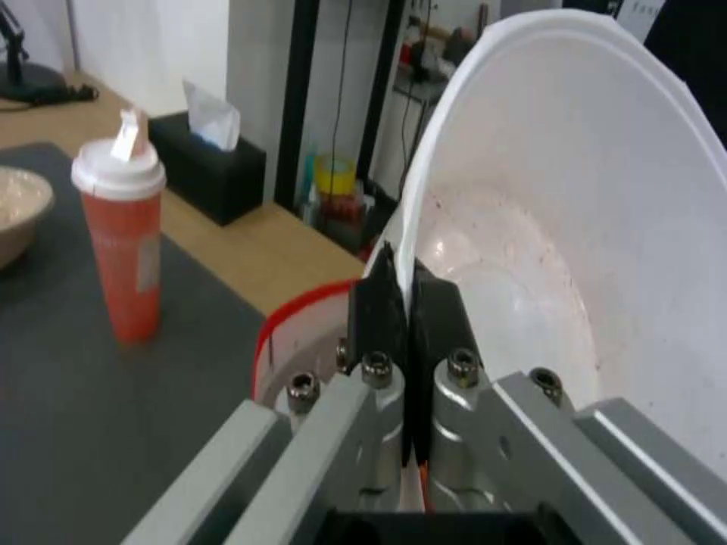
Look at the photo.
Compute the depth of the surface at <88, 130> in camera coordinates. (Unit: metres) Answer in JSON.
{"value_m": 0.83}
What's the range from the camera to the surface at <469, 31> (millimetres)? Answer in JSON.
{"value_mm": 2401}
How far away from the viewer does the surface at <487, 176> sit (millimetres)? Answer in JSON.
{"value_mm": 197}
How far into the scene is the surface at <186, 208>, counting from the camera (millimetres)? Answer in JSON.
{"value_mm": 734}
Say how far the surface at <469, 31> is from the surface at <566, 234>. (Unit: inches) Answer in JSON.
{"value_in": 100}
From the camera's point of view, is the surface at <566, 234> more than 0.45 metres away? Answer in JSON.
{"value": false}
